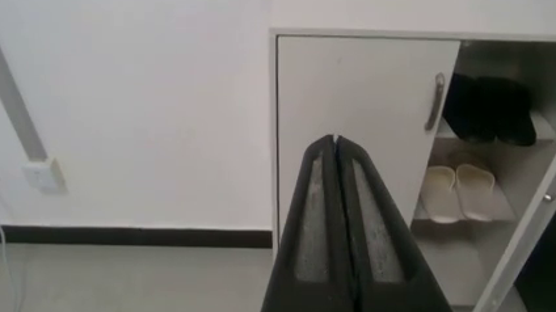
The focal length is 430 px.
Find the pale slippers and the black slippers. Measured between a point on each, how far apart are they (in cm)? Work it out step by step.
Pale slippers: pixel (467, 190), depth ≈ 97.7 cm
Black slippers: pixel (492, 110), depth ≈ 82.4 cm
Offset in the image plane ≈ 16.1 cm
Depth offset = 97.7 - 82.4 = 15.3 cm
Total distance = √(offset in the image plane² + depth offset²) = √(16.1² + 15.3²) = 22.2 cm
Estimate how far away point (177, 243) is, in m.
1.271
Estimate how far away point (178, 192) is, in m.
1.164
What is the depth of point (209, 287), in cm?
119.5
